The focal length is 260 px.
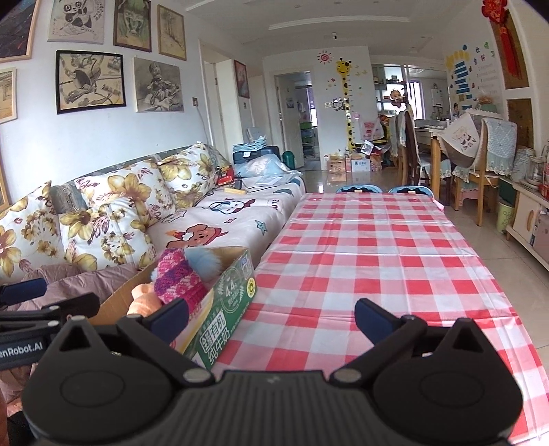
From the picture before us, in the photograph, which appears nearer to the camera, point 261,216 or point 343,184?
point 261,216

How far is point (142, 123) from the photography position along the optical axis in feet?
4.777

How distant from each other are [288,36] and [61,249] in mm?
3778

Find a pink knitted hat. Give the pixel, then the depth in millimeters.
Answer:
[176,279], 366 millimeters

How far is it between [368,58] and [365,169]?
2.016 m

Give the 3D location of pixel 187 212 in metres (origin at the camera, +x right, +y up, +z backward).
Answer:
(-0.480, 0.157, -1.371)

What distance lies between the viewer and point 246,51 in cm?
305.2

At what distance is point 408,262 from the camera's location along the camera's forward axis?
0.539 meters

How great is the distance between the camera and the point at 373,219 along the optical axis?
804mm

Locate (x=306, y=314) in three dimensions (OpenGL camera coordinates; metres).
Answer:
(0.057, -0.130, -0.437)

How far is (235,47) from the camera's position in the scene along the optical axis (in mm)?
2713

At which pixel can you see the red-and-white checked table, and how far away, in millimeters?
(371, 254), 601 millimeters

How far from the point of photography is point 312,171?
4633 millimetres

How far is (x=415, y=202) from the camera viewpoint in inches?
36.30

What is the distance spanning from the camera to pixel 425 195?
1.015 m

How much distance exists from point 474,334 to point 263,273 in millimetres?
533

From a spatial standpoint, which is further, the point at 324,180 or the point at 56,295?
the point at 324,180

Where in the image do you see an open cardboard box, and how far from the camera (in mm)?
(226, 294), 392 mm

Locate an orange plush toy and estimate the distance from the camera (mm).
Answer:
(143, 300), 358 mm

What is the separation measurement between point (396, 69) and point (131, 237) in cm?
532.5
